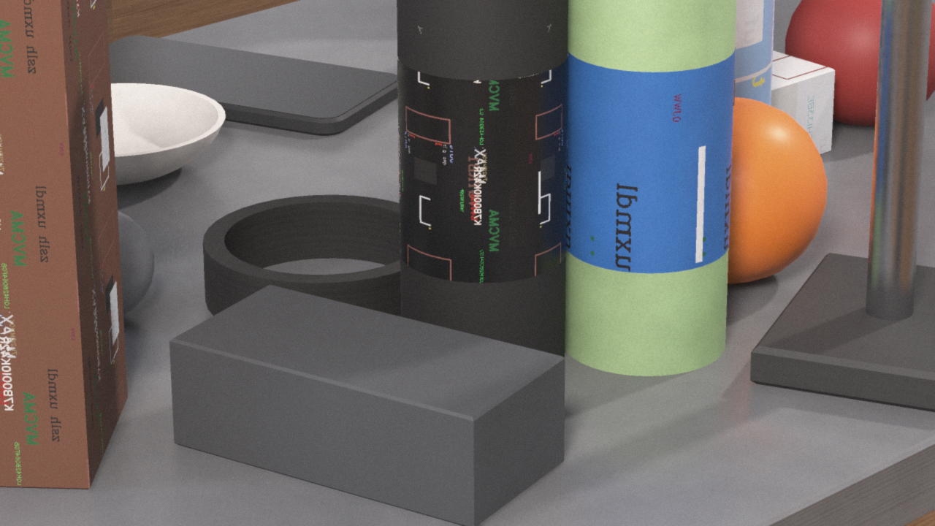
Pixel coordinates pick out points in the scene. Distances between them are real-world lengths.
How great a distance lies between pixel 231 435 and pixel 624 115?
0.576 ft

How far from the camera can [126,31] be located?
3.900 meters

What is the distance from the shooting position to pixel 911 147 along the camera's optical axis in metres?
1.004

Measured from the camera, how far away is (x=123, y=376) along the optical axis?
99.4 cm

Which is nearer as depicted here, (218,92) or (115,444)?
(115,444)

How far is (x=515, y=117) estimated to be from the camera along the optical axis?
38.43 inches

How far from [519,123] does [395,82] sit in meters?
0.334

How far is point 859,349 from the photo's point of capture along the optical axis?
100.4cm

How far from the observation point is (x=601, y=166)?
99.6 centimetres

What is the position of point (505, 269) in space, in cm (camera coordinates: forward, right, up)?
(99.6, 1.3, -0.2)

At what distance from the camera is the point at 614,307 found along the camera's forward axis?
1.013 metres

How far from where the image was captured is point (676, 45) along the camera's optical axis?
0.974 metres

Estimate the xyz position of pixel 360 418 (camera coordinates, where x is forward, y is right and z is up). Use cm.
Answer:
(91.9, -3.5, -5.0)

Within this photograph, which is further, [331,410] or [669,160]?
[669,160]

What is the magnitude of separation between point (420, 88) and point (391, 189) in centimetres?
22.2

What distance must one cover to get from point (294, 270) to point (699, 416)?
0.202m

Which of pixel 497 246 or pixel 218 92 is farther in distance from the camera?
pixel 218 92

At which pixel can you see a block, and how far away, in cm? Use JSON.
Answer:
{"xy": [369, 403], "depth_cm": 91.5}
